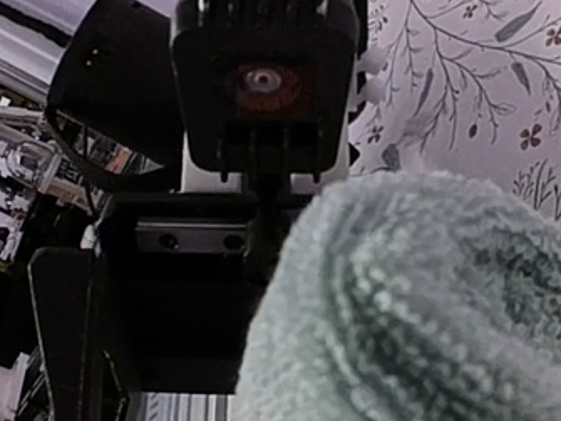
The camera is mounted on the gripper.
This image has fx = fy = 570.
Is point x=543, y=54 in front of point x=426, y=121, as seen from the camera? True or false?
=> true
Checking: how far is point x=62, y=262 from my camera right now? No need to be exact.
=> 15 cm
Figure out whether point x=57, y=84 or point x=134, y=400 is nearer the camera.
=> point x=134, y=400
what depth is point x=533, y=124 at
No need to be exact.
=> 26 cm
